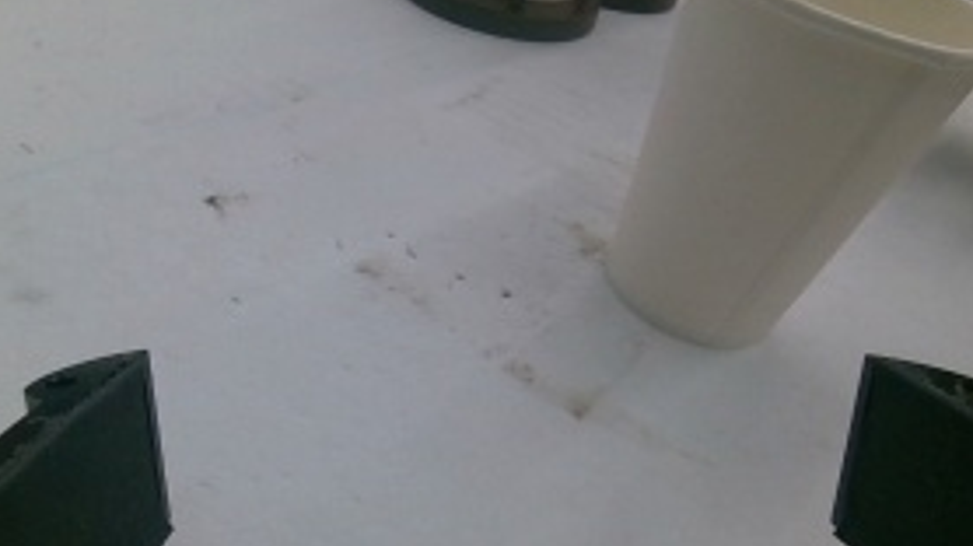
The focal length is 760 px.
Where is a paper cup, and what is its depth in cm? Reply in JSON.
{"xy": [831, 54], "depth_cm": 15.5}
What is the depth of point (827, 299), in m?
0.251
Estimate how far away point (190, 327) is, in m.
0.183
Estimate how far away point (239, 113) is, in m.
0.260
